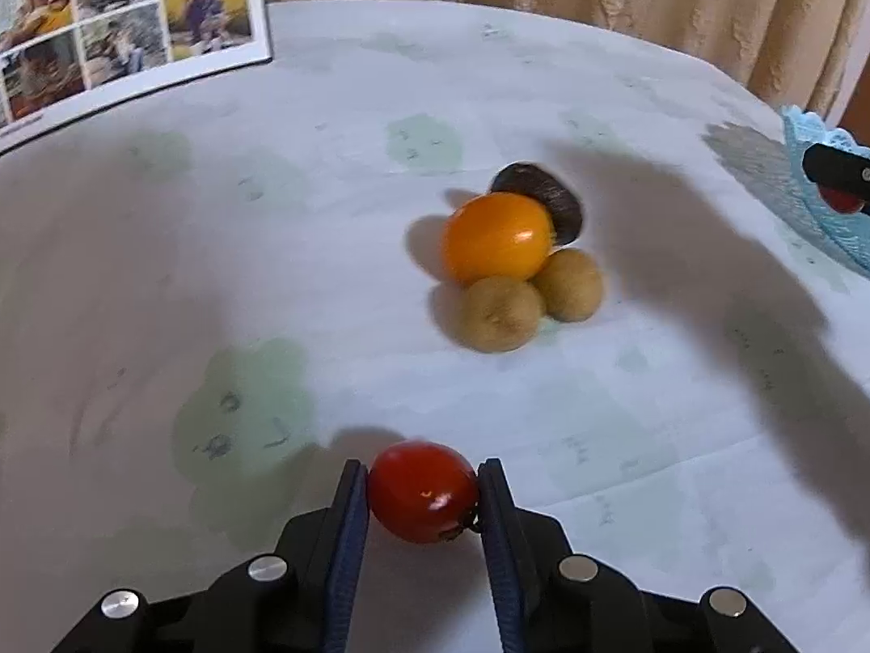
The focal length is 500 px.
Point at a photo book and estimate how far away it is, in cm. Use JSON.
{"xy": [84, 27], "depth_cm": 23.5}
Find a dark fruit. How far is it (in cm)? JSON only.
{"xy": [529, 180], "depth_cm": 18.5}
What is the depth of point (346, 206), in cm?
21.6
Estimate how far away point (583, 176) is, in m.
0.258
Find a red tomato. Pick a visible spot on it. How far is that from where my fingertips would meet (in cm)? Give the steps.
Where the fingertips would meet: pixel (422, 476), depth ~ 13.1 cm
Red tomato: pixel (420, 483), depth ~ 10.8 cm
Ahead = object depth - fingertip depth = 10.8 - 13.1 = -2.3 cm
Right of the fingertips ~ 0.0 cm
Down from the fingertips ~ -0.4 cm
Distance = sqrt(ahead**2 + right**2 + down**2) = sqrt((-2.3)**2 + 0.0**2 + (-0.4)**2) = 2.3 cm
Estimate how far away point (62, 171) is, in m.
0.226
